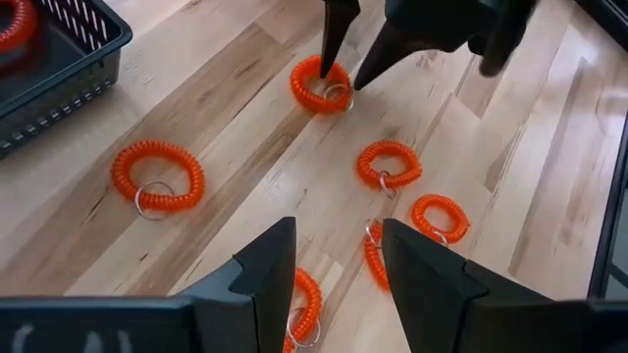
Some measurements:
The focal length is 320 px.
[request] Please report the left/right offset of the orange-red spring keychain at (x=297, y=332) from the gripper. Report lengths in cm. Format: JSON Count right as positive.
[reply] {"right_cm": -2.3}
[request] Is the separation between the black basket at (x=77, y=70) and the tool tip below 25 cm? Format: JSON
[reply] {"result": true}
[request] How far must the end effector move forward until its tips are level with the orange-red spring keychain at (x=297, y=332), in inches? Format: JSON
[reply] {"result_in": 2.6}
